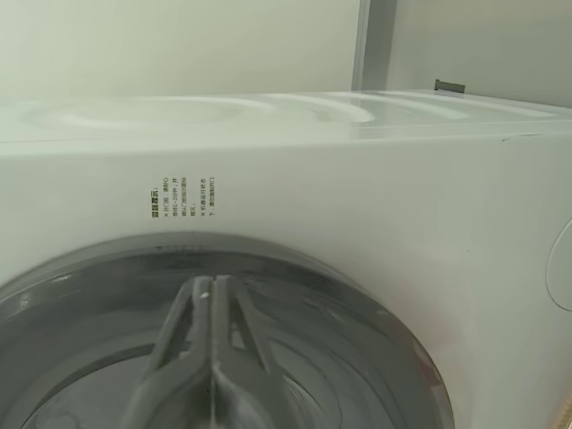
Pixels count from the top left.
Pixel [302, 242] vs pixel [10, 197]: is the first one farther from the camera?
Answer:
yes
Can you measure pixel [417, 312] to pixel [475, 238]? Answer in metres. Round it. Just the number.
Answer:
0.08
Which one is more distant from the lens: pixel [475, 238] or pixel [223, 143]?
Answer:
pixel [475, 238]
How far back from the lens is pixel [417, 312]? Answer in metres. Round it. Just the number.
Answer:
0.44
depth of pixel [95, 293]
Answer in metres. Round it. Just the number.
Answer:
0.35
distance camera pixel [377, 328]
Answer in metres. Round it. Just the number.
Answer:
0.40
